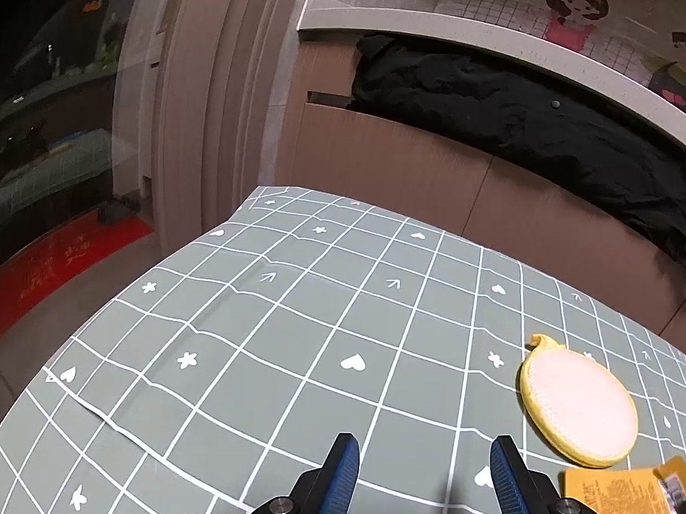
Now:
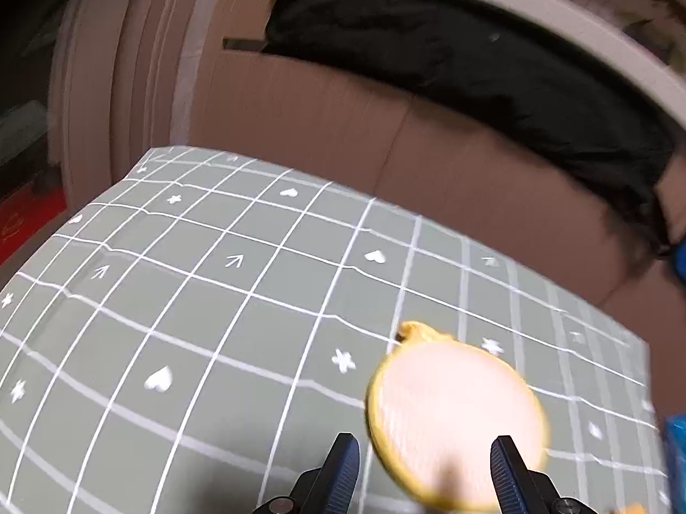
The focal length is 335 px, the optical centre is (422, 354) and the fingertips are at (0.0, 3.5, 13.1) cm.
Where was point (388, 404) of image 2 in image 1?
[538, 386]
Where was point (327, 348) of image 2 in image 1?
[483, 349]
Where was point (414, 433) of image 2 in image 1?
[557, 408]
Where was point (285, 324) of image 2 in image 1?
[448, 332]
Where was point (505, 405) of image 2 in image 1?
[609, 394]
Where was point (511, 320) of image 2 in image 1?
[600, 340]
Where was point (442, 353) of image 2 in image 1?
[563, 356]
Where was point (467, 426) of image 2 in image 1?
[588, 406]
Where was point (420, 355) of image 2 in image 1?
[549, 357]
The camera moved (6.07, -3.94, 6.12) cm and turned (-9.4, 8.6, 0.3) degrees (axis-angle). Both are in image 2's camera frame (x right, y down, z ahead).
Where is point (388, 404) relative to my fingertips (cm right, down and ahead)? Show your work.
Same point in image 1: (538, 386)
Lens distortion: small
Without the rotation = (538, 386) rotated by (9.4, -8.6, -0.3) degrees = (484, 330)
Disparity in x = 484 - 388 = 96 px
Pixels from centre = 484 - 422 = 62 px
Depth = (focal length * move right - pixels from centre * move ahead) / disparity = (335 * 6.07 - 62 * 6.12) / 96 = (2033.45 - 379.44) / 96 = 1654.01 / 96 = 17.2 cm
Right of the camera = (x - centre x) * depth / focal length = (388 - 422) * 17.2 / 335 = -1.7 cm
Down from the camera = (y - centre y) * depth / focal length = (404 - 354) * 17.2 / 335 = 2.6 cm
From the fingertips = (right, down, depth) - fingertips = (-1.7, 2.6, 17.2) - (0.0, 3.5, 13.1) = (-1.7, -0.9, 4.1) cm
If I closed now, would that point be between the fingertips? no
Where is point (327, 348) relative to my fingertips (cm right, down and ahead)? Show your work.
Same point in image 1: (483, 349)
Lens distortion: small
Without the rotation = (483, 349) rotated by (9.4, -8.6, -0.3) degrees = (432, 294)
Disparity in x = 432 - 327 = 105 px
Pixels from centre = 432 - 422 = 10 px
Depth = (focal length * move right - pixels from centre * move ahead) / disparity = (335 * 6.07 - 10 * 6.12) / 105 = (2033.45 - 61.2) / 105 = 1972.25 / 105 = 18.8 cm
Right of the camera ≈ -5.5 cm
Down from the camera ≈ -0.4 cm
From the fingertips = (right, down, depth) - fingertips = (-5.5, -0.4, 18.8) - (0.0, 3.5, 13.1) = (-5.5, -3.9, 5.7) cm
If I closed now, would that point be between the fingertips? no
